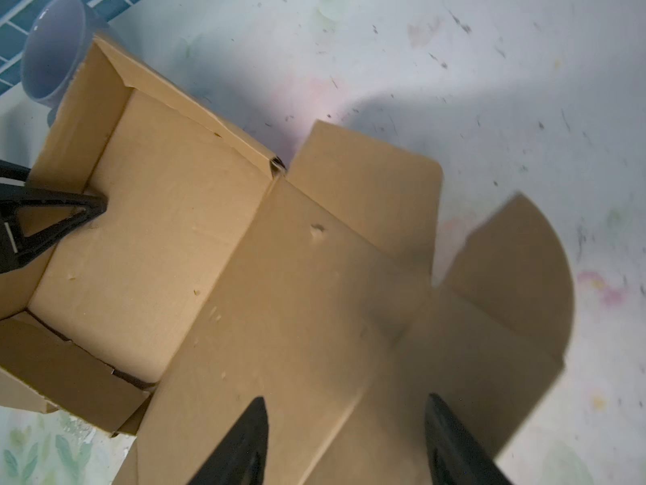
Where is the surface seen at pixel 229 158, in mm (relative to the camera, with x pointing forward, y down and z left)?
(278, -76, 89)

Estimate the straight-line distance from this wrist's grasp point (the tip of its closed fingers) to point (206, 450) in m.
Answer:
0.167

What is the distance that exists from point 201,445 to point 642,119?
381 mm

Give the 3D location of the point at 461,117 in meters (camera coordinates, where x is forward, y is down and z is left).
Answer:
(0.221, -0.096, -0.115)

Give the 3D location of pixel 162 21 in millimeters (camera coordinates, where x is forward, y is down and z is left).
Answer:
(398, -278, 214)

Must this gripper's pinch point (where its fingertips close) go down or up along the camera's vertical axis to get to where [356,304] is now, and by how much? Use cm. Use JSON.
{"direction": "up", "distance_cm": 2.0}

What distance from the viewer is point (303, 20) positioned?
11.86 inches

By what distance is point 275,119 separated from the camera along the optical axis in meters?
0.297

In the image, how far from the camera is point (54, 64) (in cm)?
38.2

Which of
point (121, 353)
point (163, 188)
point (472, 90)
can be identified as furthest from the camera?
point (121, 353)

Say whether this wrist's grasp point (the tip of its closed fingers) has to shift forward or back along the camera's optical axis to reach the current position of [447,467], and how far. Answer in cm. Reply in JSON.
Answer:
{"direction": "back", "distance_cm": 2.3}

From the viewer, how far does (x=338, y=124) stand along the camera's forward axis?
26.6 cm

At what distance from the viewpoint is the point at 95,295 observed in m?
0.300

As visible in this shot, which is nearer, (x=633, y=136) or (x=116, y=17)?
(x=633, y=136)

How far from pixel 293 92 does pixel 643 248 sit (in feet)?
1.015

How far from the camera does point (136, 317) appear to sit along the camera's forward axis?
0.300m

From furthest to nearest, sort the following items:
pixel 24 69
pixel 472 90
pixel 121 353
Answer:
pixel 24 69 → pixel 121 353 → pixel 472 90

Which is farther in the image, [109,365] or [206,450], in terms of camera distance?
[109,365]

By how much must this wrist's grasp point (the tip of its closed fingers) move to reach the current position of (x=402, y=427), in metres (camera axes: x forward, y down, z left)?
(0.029, 0.026, -0.031)

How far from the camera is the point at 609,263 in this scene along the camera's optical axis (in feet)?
0.553

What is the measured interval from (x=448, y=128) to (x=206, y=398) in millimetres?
286

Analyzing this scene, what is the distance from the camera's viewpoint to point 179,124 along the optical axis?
0.907 ft

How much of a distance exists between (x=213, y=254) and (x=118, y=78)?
0.166 metres

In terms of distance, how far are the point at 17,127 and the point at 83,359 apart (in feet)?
1.525

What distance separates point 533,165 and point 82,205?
38.3 cm

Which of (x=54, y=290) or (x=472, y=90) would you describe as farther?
(x=54, y=290)

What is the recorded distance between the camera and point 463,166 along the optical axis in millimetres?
215
